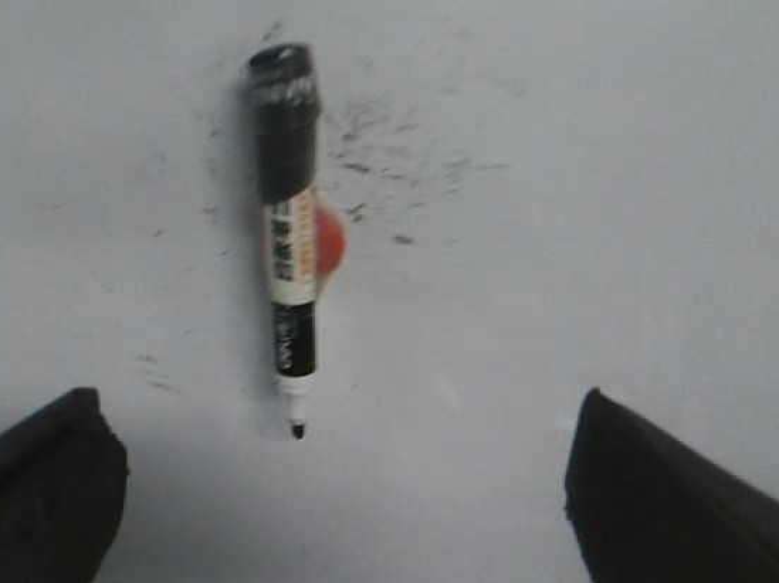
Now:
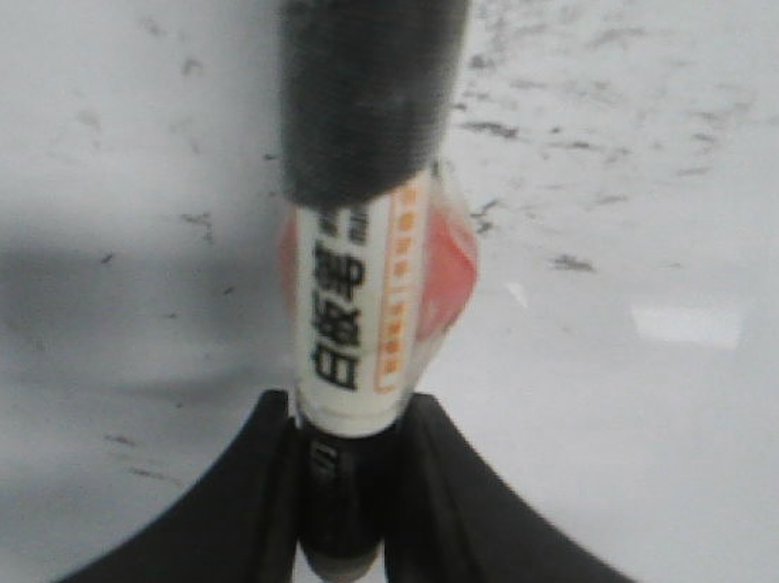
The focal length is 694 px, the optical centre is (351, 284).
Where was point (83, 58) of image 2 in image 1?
[166, 131]
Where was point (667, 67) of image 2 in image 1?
[430, 141]
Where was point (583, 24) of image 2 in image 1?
[391, 122]
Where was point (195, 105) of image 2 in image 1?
[216, 154]
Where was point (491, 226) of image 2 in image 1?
[361, 218]
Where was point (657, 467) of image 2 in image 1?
[466, 373]
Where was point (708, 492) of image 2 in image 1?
[498, 392]
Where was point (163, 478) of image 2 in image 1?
[175, 386]
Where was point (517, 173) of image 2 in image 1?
[370, 191]
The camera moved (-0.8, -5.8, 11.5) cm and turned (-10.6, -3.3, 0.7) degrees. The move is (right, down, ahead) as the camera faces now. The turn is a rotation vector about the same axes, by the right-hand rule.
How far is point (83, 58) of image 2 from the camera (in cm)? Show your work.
In image 1: (166, 131)
Lens distortion: small
Corrected for the turn = (166, 131) rotated by (10.6, 3.3, -0.7) degrees = (196, -6)
Shift in x = 196 − 83 = 113 px
Pixels from centre = 196 − 351 = -155 px
Depth = (focal length × move right − pixels from centre × move ahead) ÷ shift = (694 × (-0.8) − (-155) × 11.5) ÷ 113 = (-555.2 − (-1782.5)) ÷ 113 = 1227.3 ÷ 113 = 10.9 cm
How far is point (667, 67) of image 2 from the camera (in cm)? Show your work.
In image 1: (430, 141)
Lens distortion: small
Corrected for the turn = (430, 141) rotated by (10.6, 3.3, -0.7) degrees = (474, -3)
Shift in x = 474 − 667 = -193 px
Pixels from centre = 474 − 351 = 123 px
Depth = (focal length × move right − pixels from centre × move ahead) ÷ shift = (694 × (-0.8) − 123 × 11.5) ÷ (-193) = (-555.2 − 1414.5) ÷ (-193) = -1969.7 ÷ (-193) = 10.2 cm
